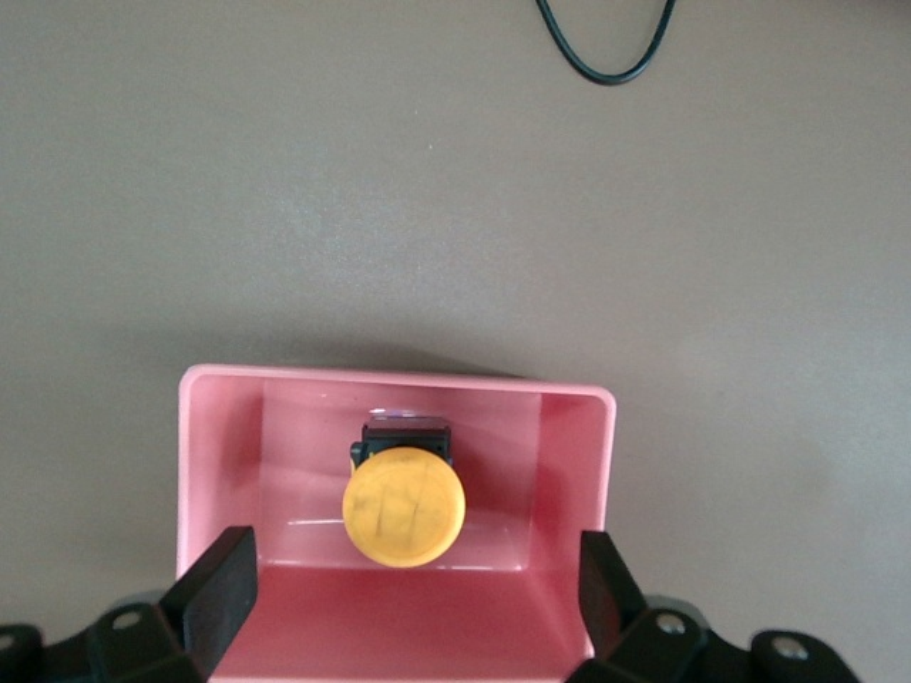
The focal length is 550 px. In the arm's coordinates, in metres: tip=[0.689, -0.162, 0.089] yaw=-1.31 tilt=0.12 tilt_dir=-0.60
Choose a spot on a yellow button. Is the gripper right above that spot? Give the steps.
Yellow button: at (403, 505)
Going straight down, the gripper lands at: (422, 533)
Offset right in the picture ≈ -0.006 m
Offset up in the picture ≈ 0.010 m
Picture right, in the arm's axes = (cos(yaw), sin(yaw)) = (cos(-1.31), sin(-1.31)) = (0.258, -0.966)
Picture up, in the arm's axes = (-sin(yaw), cos(yaw)) = (0.966, 0.258)
Move = offset right × picture right + offset up × picture up = -0.006 × (0.258, -0.966) + 0.010 × (0.966, 0.258) = (0.008, 0.008) m
Goal = tip + move = (0.689, -0.162) + (0.008, 0.008) = (0.697, -0.154) m
Distance to move = √(0.008² + 0.008²) = 0.011 m
Lined up (within 0.02 m)? 0.011 < 0.02, so yes
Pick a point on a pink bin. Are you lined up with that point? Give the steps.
Pink bin: at (488, 612)
Going straight down, the gripper lands at: (422, 533)
Offset right in the picture ≈ 0.028 m
Offset up in the picture ≈ -0.057 m
Picture right, in the arm's axes = (cos(yaw), sin(yaw)) = (cos(-1.31), sin(-1.31)) = (0.258, -0.966)
Picture up, in the arm's axes = (-sin(yaw), cos(yaw)) = (0.966, 0.258)
Move = offset right × picture right + offset up × picture up = 0.028 × (0.258, -0.966) + (-0.057) × (0.966, 0.258) = (-0.048, -0.042) m
Goal = tip + move = (0.689, -0.162) + (-0.048, -0.042) = (0.641, -0.204) m
Distance to move = √((-0.048)² + (-0.042)²) = 0.064 m
Lined up (within 0.02 m)? 0.064 ≥ 0.02, so no
